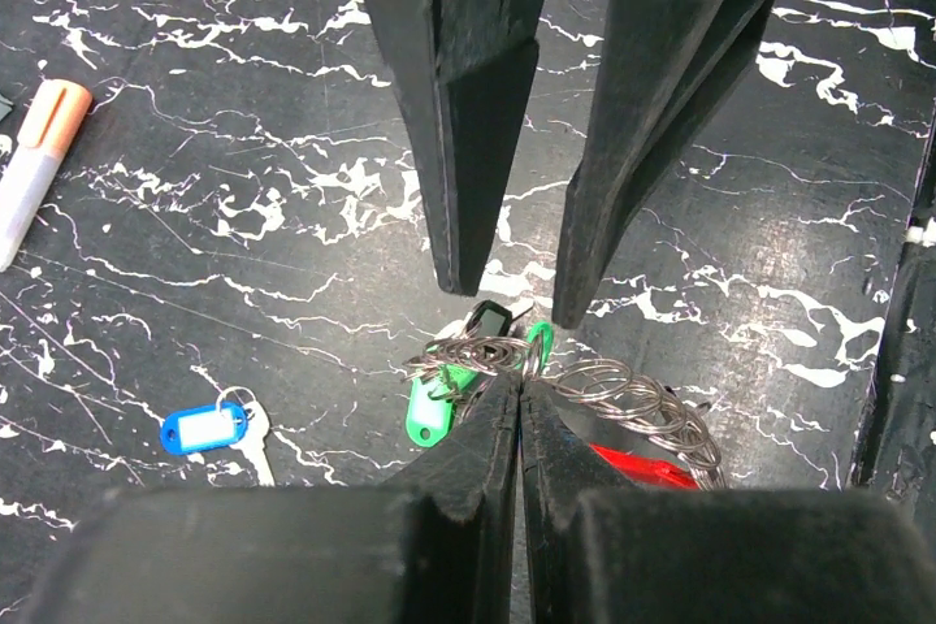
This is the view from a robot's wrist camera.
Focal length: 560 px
Operator check: the orange-tipped marker at pixel 60,104 left or right of TCP?
left

How much farther forward along the gripper's axis is the orange-tipped marker at pixel 60,104 than the fingertips?
22 centimetres

